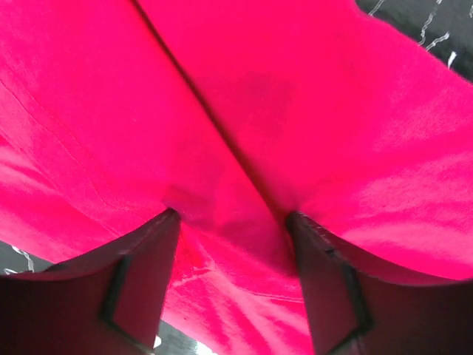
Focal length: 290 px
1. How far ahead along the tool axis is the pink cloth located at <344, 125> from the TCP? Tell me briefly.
About 17 mm, forward only.
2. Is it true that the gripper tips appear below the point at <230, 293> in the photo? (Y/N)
N.
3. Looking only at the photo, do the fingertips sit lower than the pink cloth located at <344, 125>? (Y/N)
Y.
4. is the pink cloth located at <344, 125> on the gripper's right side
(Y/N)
Y.
